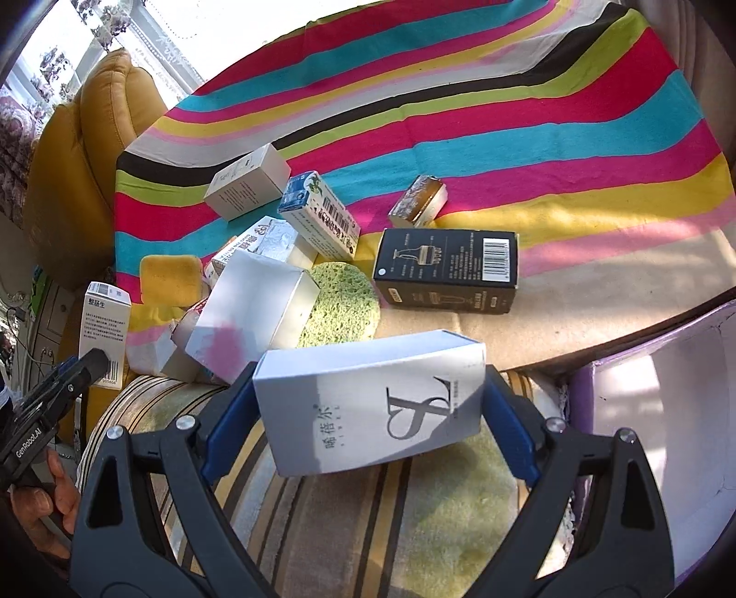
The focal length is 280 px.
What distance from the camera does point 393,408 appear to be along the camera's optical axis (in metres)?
0.09

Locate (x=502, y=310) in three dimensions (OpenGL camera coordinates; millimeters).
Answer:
(81, -15, -163)

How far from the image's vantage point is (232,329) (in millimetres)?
167

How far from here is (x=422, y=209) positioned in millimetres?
201

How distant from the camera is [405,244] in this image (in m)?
0.17

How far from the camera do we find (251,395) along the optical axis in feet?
0.31

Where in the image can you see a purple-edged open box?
(653, 414)

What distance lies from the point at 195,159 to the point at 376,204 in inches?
16.42

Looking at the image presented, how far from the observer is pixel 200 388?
0.715 feet

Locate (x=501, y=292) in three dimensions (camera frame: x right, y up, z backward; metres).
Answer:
(0.070, -0.003, -0.143)

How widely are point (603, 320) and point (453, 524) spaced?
0.15m

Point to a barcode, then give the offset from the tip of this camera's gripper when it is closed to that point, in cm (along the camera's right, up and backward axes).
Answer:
[333, 214], offset (-3.0, 8.9, -7.0)

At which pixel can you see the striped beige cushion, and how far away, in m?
(368,520), 0.085 m

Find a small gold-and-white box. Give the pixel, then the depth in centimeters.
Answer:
(419, 203), 20.1 centimeters

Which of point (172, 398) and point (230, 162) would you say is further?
point (230, 162)

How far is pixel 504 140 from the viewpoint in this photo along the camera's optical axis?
238mm

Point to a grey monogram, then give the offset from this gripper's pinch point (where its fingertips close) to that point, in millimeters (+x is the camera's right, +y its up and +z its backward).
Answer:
[418,411], offset (15, -8, 37)

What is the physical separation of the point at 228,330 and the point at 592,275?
252 mm

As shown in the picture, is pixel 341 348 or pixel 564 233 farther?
pixel 564 233

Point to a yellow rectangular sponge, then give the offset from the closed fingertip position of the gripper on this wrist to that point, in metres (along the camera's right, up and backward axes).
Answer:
(170, 281), offset (-0.186, 0.041, -0.083)

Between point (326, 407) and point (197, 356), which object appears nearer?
point (326, 407)

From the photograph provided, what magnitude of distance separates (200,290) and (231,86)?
1.729 ft

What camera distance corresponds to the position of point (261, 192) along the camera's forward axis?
29.2 centimetres
